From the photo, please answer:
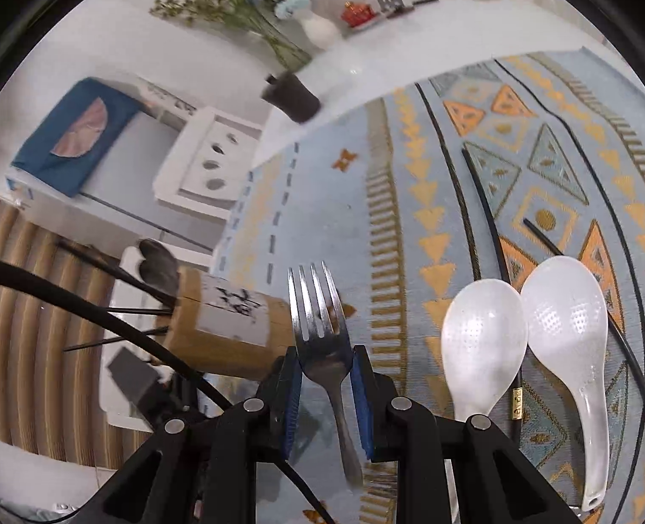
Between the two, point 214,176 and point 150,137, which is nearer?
point 214,176

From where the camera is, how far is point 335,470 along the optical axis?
165 mm

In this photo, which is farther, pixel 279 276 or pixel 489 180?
pixel 279 276

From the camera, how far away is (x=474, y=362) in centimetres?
13.7

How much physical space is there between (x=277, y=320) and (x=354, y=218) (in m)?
0.125

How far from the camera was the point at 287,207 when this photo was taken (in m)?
0.352

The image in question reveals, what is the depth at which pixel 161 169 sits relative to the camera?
1.625 feet

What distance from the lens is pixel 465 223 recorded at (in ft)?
0.591

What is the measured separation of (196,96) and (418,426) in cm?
97.4

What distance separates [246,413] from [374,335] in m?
0.144

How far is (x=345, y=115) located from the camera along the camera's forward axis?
1.216ft

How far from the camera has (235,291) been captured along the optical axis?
0.728ft

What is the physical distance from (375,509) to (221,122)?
0.869m

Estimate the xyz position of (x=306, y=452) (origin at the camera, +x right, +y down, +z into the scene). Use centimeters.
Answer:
(-1.4, 16.9, 18.9)

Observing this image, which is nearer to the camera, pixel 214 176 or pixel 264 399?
pixel 264 399

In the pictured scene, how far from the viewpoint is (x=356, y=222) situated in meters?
0.254

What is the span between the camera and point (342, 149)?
1.091ft

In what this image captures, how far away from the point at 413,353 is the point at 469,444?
4.72 inches

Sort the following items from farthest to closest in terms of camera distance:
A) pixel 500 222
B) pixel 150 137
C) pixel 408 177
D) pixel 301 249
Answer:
pixel 150 137
pixel 301 249
pixel 408 177
pixel 500 222

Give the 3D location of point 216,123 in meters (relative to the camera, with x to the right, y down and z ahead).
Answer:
(-0.300, -0.406, 0.632)

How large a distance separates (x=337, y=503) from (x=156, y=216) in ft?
3.448

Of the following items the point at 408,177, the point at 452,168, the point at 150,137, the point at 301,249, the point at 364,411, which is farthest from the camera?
the point at 150,137

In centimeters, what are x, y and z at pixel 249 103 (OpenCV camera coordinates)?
(-23.5, -52.7, 72.3)
